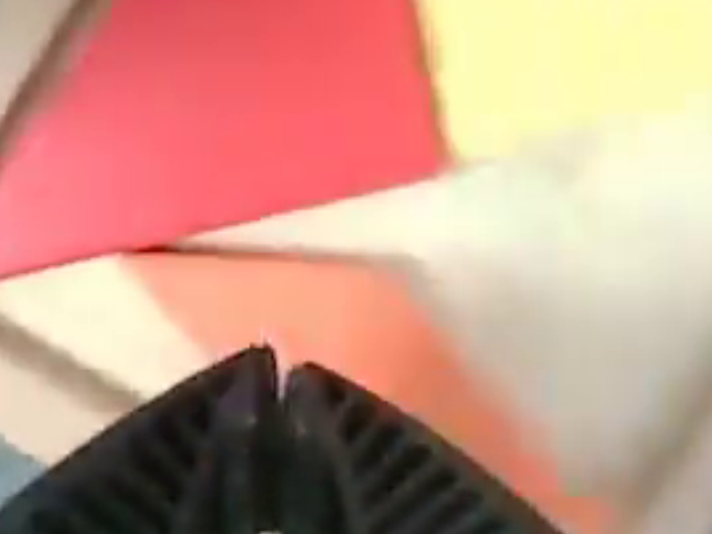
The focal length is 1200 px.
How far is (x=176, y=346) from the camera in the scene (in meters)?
0.165

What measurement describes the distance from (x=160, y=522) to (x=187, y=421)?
0.013 meters

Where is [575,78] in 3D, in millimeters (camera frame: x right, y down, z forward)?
(29, -25, 160)

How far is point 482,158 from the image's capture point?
0.162 metres

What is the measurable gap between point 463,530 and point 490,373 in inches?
2.65

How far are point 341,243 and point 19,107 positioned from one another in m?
0.046

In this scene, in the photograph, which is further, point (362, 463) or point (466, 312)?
point (466, 312)

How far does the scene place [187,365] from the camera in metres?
0.166

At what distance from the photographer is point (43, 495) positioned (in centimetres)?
10.1

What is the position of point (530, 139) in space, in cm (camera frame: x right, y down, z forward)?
(2.3, -1.7, 16.2)

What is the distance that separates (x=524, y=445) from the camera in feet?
0.558

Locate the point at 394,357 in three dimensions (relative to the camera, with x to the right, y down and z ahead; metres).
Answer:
(0.005, 0.012, 0.166)

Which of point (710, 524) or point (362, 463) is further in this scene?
point (710, 524)

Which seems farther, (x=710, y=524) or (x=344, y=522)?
(x=710, y=524)

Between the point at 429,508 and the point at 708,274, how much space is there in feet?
0.258

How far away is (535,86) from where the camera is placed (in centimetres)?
16.0

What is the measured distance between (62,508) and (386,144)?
0.075 metres

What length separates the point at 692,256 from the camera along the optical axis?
0.168 metres

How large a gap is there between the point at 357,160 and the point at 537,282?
0.100ft

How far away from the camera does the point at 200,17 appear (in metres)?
0.156

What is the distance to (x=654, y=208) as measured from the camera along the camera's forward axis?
166mm
